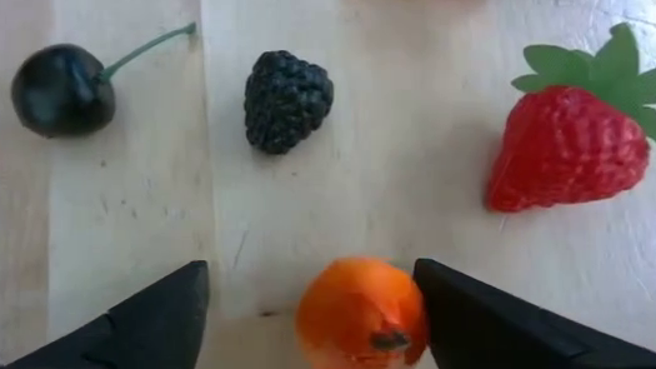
Q: Coming at the strawberry located at <565, 143> from the side nearest the gripper: is that from the left or right in the image?
A: left
Q: Suppose this photo were printed on window glass so it reads correctly from indoors. Seen from outdoors, is the strawberry located at <565, 143> to the right or left of the small orange fruit located at <361, 327>?
A: left
Q: Setting something down next to the dark cherry located at <63, 91> but not between the dark cherry located at <63, 91> and the small orange fruit located at <361, 327>, which side of the dark cherry located at <63, 91> should it go, right or left?
A: left
Q: Which vertical rule-of-thirds line is the dark cherry located at <63, 91> nearer to: right or left?
A: left
